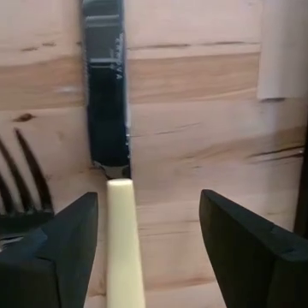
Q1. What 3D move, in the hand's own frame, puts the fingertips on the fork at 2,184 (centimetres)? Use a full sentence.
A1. In gripper coordinates, the offset from the fingertips to the fork at 2,184 is 6 cm to the left, 1 cm up and 0 cm back.

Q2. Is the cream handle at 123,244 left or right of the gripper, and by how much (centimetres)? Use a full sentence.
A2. Relative to the jaws, the side-to-side position of the cream handle at 123,244 is 1 cm to the left.

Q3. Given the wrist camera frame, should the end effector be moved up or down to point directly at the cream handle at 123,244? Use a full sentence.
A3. In this camera frame, the fingers aim at the cream handle at 123,244 once they move down.

